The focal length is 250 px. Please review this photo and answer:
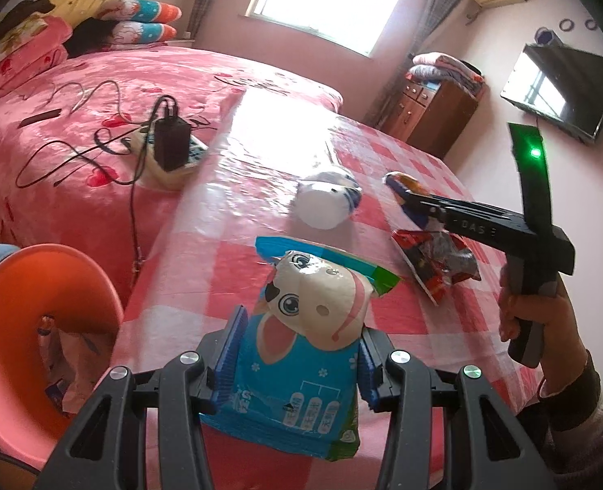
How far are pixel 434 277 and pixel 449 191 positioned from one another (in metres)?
0.364

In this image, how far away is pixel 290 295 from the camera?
0.103 metres

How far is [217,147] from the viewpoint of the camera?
246 millimetres

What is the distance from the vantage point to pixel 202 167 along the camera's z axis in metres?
0.217

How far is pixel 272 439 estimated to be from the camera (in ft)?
0.269

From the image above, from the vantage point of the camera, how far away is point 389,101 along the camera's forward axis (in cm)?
213.5

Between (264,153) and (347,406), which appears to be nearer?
(347,406)

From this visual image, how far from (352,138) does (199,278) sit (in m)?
0.394

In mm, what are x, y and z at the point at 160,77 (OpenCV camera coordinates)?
(-509, -616, 654)

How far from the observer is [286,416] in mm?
84

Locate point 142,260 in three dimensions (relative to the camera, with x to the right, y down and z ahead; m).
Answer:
(-0.174, 0.017, 0.234)

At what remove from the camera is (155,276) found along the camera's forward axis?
134mm

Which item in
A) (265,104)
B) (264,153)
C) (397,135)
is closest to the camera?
(264,153)

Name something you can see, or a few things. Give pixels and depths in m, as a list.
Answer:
- checked bench [225, 208]: 0.187 m
- blue cartoon-dog snack bag [299, 347]: 0.093 m

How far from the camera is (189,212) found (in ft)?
0.564

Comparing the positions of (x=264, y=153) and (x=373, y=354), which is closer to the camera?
(x=373, y=354)

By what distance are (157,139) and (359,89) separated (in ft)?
8.497

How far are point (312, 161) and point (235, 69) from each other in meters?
1.087
